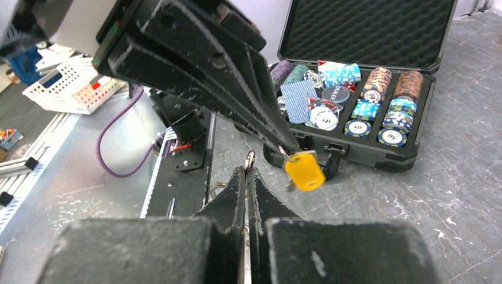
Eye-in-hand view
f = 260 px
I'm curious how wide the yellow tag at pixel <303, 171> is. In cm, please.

2.0

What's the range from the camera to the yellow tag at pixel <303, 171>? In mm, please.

171

